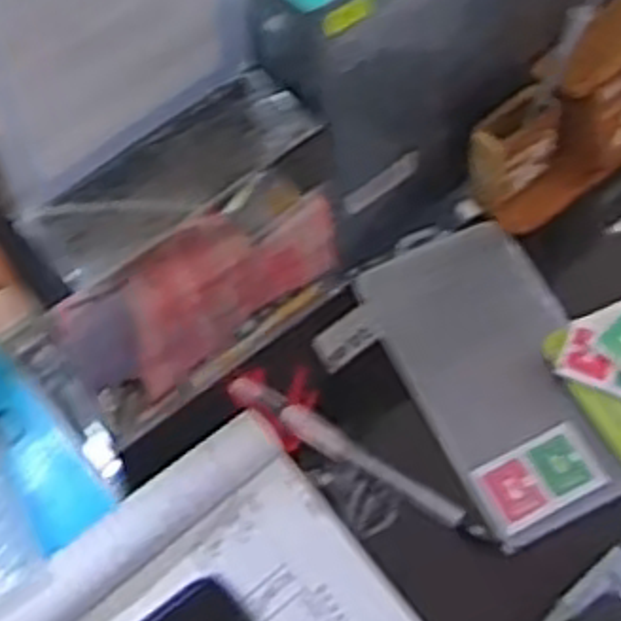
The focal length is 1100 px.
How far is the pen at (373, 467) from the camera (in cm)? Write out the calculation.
Edge pixels: (233, 382), (496, 546)
Actual size across the view ≈ 15.0 cm
Apparent size = √((496 − 233)² + (546 − 382)²) = 310 px
Distance from the camera = focal length × actual size / apparent size = 1100 × 15.0 / 310 = 53.2 cm
